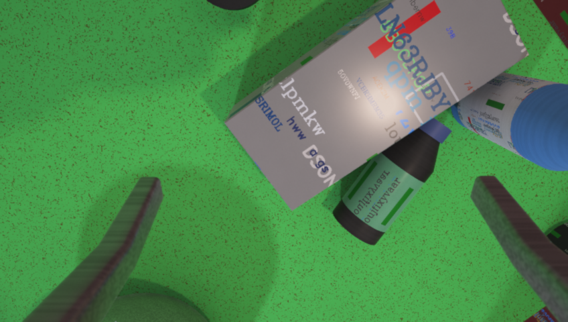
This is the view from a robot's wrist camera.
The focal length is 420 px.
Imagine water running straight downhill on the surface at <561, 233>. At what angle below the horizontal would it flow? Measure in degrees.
90°
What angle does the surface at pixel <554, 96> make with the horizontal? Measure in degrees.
69°
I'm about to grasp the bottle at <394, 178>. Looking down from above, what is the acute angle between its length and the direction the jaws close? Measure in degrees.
56°
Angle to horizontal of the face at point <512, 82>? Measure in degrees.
90°
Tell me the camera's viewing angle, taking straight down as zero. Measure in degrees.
17°
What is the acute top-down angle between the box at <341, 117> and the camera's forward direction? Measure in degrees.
58°
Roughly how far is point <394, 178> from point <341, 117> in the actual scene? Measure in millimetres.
77 mm
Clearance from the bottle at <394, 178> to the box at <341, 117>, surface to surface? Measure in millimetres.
7 mm
